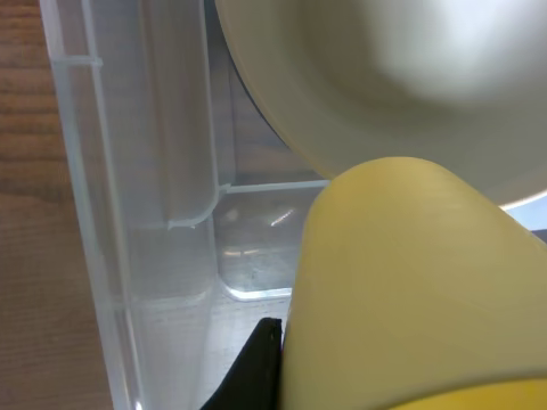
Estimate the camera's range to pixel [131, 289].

Somewhere near 22.1 cm.

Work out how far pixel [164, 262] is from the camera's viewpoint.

Somewhere near 21.9 cm.

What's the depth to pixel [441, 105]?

Looks like 17.2 cm.

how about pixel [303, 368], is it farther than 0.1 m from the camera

No

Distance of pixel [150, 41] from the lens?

I'd say 19.2 cm.

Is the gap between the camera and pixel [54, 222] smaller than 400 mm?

Yes

